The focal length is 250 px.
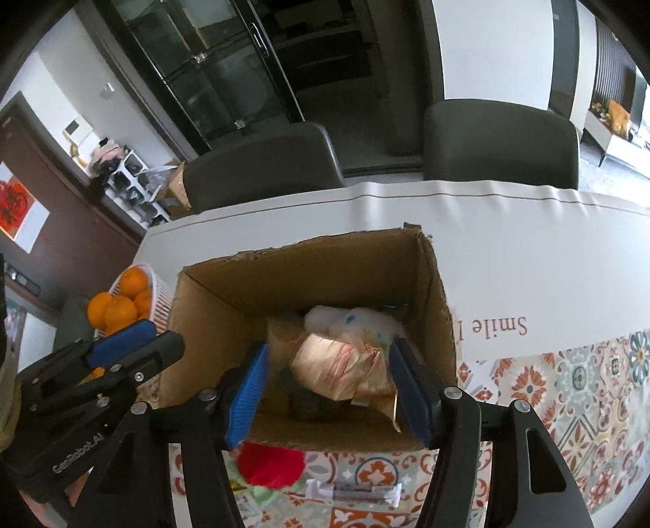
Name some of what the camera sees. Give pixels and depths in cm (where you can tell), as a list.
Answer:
- long wrapped stick (353,493): 20.3 cm
- tan biscuit packet (341,365)
- open cardboard box (301,276): 23.7 cm
- red pompom (270,464): 19.9 cm

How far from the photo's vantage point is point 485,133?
33.2 centimetres

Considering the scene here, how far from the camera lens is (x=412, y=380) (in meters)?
0.084

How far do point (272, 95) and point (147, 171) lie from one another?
0.975 meters

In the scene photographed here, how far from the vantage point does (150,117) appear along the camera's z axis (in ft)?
3.178

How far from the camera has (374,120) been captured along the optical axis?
5.646 ft

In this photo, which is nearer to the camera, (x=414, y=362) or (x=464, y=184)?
(x=414, y=362)

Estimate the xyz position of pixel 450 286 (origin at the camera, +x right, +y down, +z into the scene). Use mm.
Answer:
(157, 9, 297)

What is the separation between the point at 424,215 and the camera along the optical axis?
0.358 meters

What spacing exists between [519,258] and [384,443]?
315 millimetres

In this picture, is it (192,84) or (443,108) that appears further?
(192,84)

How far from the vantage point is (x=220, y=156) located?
435 millimetres

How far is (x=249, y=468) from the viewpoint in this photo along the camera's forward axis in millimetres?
200

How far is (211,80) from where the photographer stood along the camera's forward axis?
36.18 inches

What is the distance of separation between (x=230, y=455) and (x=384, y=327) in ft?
0.910

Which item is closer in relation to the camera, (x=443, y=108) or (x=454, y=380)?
(x=454, y=380)

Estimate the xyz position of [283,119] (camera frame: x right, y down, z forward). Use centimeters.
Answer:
(-25.2, -89.2, 117.3)

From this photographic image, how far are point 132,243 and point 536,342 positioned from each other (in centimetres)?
236.0
